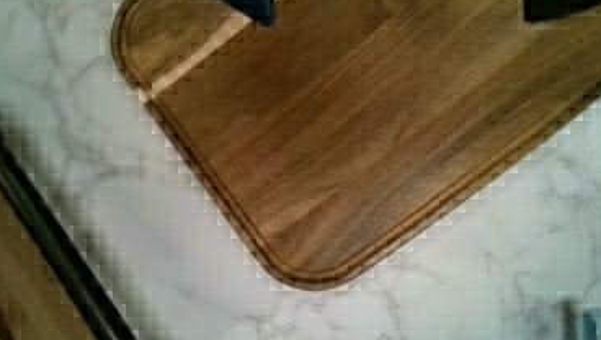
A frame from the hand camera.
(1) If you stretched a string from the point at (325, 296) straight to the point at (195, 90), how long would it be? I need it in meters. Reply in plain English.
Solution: A string stretched from the point at (325, 296) to the point at (195, 90) would measure 0.202 meters.
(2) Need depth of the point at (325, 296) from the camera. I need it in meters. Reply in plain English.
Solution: The point at (325, 296) sits 0.413 meters from the camera.
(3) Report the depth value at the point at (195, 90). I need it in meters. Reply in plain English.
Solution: The point at (195, 90) lies at roughly 0.423 meters from the camera.
